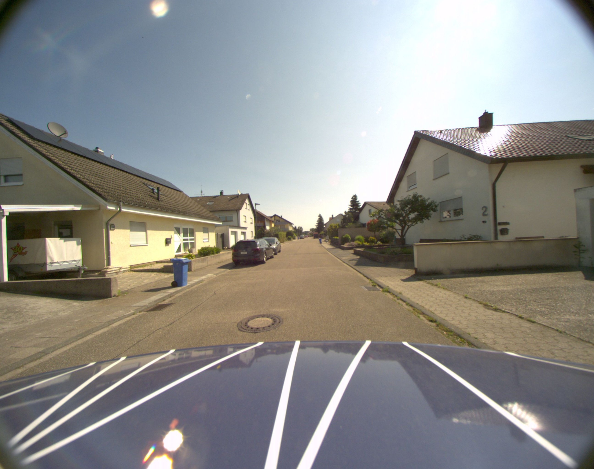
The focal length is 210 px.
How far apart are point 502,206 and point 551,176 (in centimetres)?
258

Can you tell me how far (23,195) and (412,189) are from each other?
22.7 m

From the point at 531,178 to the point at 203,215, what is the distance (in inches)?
818

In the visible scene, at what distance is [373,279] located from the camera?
7.41 m

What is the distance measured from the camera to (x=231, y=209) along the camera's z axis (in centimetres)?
3592

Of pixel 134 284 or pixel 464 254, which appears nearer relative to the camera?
pixel 464 254

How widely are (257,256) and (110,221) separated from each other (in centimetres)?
672

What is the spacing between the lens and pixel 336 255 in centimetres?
1594

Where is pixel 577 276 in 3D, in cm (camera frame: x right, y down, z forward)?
(828, 117, 618)

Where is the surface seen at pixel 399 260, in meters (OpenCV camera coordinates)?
(4.75, 1.12, 9.81)

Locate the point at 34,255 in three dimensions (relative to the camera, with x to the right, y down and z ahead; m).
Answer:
(-9.40, 0.67, 7.42)

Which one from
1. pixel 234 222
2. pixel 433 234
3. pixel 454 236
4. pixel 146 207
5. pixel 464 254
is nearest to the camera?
pixel 464 254

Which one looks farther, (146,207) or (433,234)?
(433,234)

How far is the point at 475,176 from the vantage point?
34.0ft

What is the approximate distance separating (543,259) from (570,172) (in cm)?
649

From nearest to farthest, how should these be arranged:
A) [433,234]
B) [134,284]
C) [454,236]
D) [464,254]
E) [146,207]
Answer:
[464,254] → [134,284] → [146,207] → [454,236] → [433,234]

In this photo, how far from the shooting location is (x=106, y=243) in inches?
362

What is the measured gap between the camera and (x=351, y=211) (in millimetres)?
49840

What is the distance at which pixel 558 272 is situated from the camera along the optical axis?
21.9 feet

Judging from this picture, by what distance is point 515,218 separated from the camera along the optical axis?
9.61 metres

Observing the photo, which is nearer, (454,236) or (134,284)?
(134,284)

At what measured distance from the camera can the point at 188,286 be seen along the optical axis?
25.0ft

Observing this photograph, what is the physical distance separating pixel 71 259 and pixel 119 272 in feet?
5.47
